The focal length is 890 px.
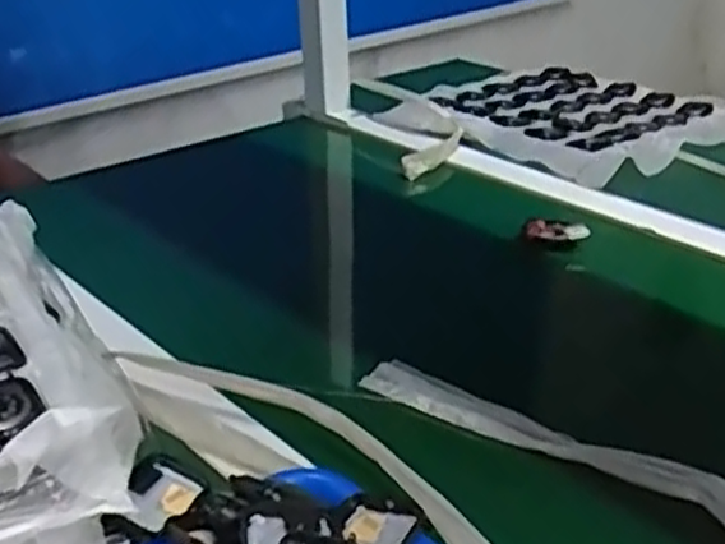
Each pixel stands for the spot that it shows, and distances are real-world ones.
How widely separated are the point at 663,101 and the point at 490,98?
200mm

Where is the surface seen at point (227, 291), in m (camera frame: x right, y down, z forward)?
(-0.171, 0.025, 1.146)

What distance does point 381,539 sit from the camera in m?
0.395

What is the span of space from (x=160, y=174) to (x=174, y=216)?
53 millimetres

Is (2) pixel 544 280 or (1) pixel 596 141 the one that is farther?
(2) pixel 544 280

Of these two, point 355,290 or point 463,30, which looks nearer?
point 355,290

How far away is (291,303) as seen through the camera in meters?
1.170

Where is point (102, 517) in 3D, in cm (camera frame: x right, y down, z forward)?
(-11.5, 10.9, 40.2)

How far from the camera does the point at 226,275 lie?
1.135 metres

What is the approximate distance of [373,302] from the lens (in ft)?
3.831

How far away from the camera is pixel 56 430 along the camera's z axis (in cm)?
38.9

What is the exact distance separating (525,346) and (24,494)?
3.272 feet

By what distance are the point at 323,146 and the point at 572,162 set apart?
32.7cm

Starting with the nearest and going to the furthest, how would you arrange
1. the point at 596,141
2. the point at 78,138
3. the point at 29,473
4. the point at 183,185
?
the point at 29,473 < the point at 596,141 < the point at 183,185 < the point at 78,138

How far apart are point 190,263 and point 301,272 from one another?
140 mm

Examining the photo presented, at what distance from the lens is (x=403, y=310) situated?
3.974 ft

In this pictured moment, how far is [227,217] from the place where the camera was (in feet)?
3.575

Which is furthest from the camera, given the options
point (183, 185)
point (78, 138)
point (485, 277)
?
point (78, 138)

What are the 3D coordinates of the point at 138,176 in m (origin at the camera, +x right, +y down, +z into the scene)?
(-0.250, -0.106, 1.008)

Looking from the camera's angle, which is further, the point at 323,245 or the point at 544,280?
the point at 544,280

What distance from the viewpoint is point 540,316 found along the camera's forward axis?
126.4 cm

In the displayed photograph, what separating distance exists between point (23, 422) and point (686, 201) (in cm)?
63.1

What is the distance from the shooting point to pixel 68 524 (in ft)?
1.260
